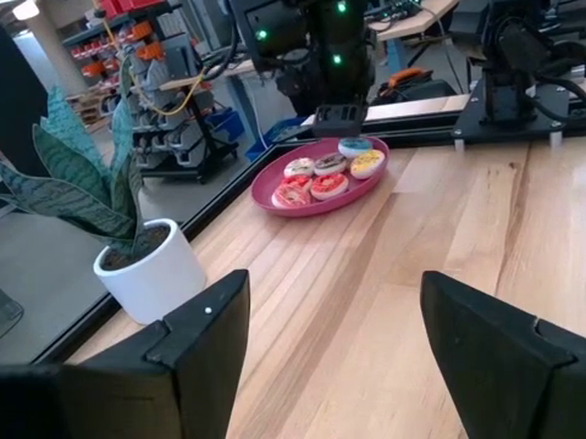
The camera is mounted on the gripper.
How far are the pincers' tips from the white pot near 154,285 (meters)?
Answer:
about 0.337 m
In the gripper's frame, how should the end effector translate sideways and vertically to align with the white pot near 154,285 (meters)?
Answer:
0.162 m to the left, then 0.142 m down
